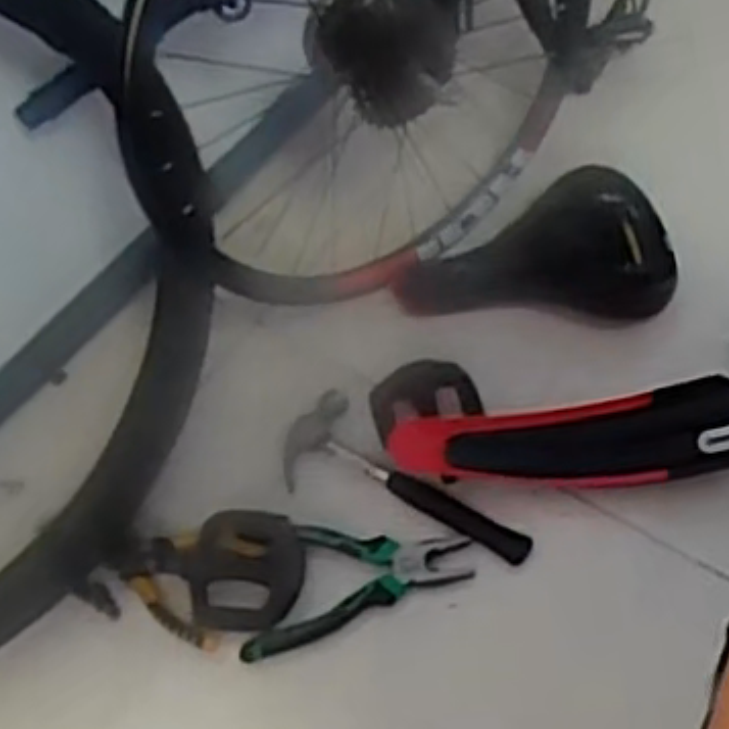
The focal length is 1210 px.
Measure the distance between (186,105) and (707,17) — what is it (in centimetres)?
54.2

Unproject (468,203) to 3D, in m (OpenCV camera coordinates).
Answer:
(0.096, -0.149, 1.107)

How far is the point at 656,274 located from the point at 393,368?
248 mm

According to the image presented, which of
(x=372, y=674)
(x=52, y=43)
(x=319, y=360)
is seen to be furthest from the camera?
(x=319, y=360)

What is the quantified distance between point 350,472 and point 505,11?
16.16 inches

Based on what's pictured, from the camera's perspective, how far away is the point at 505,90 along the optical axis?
1065 mm

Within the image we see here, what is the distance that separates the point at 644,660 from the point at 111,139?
0.569 m

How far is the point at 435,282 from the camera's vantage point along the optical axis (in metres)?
1.067

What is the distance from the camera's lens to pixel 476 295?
1.080 m

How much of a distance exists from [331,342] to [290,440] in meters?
0.093

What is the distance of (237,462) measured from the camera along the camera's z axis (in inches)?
40.31

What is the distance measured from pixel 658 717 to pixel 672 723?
0.011 m

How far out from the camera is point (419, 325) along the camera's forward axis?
1.076 meters

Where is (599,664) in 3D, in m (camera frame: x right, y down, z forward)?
(0.179, 0.228, 0.918)

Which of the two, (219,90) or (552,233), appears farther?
(552,233)

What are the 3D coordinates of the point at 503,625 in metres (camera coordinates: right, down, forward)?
(0.108, 0.201, 0.937)

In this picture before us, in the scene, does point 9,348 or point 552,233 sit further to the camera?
point 552,233

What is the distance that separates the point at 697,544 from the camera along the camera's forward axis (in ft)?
3.042

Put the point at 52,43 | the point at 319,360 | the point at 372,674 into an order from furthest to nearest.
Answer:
the point at 319,360, the point at 372,674, the point at 52,43

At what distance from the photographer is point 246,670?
940 mm

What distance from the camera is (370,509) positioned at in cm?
99.6

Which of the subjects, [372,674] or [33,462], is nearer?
[372,674]

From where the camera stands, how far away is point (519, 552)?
0.948 m
